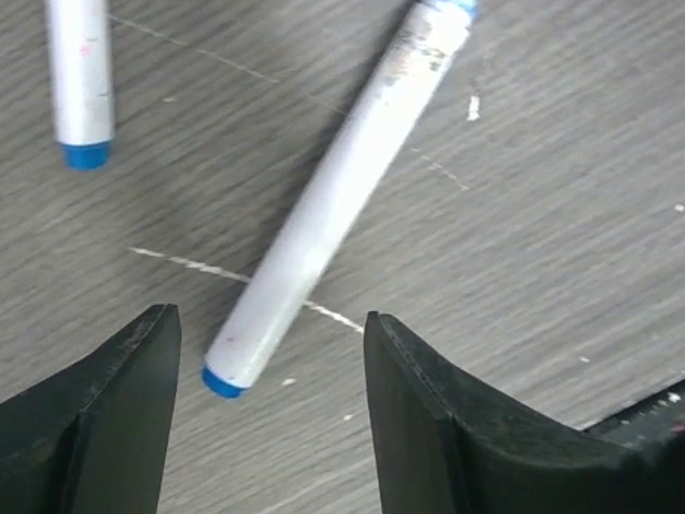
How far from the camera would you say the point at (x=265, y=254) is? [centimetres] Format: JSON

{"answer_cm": 17.7}

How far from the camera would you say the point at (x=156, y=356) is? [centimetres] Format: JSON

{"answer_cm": 11.9}

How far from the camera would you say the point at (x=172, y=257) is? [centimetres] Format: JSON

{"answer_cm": 17.2}

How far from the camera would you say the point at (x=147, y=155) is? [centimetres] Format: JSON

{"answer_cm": 16.1}

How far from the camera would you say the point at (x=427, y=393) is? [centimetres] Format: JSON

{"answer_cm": 9.5}

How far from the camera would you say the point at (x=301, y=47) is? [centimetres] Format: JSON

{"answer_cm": 16.0}

